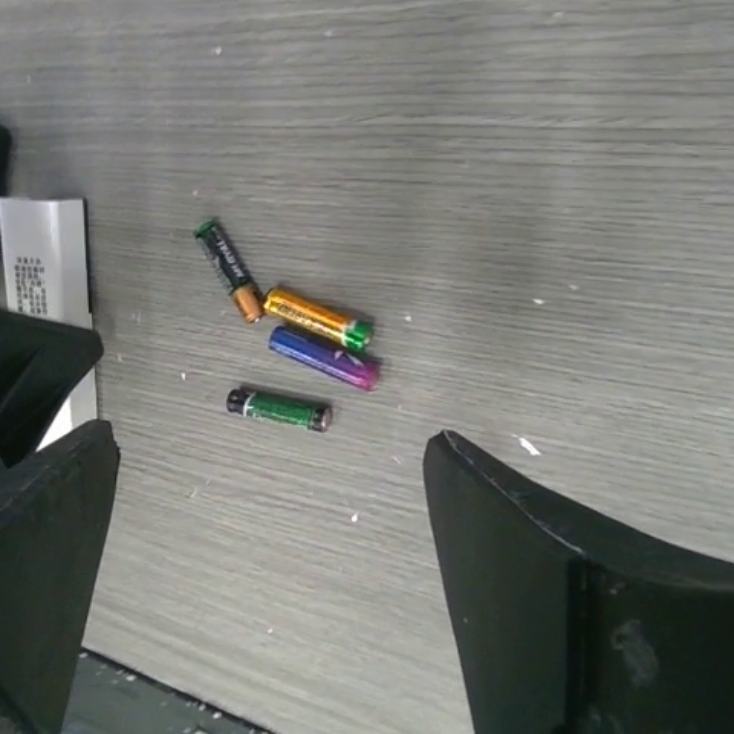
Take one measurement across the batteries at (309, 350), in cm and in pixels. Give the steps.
Real size ≈ 4.4 cm
Edges: (270, 334), (376, 378)
Apparent size = √((376 − 270)² + (378 − 334)²) = 115 px
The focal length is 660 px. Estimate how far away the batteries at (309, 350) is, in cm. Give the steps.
Depth = focal length × real size / apparent size = 660 × 4.4 / 115 = 25.3 cm
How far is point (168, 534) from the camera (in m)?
0.32
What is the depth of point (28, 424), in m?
0.25
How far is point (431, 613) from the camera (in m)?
0.27
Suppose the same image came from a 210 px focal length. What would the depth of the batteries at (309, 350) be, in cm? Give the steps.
Depth = focal length × real size / apparent size = 210 × 4.4 / 115 = 8.0 cm
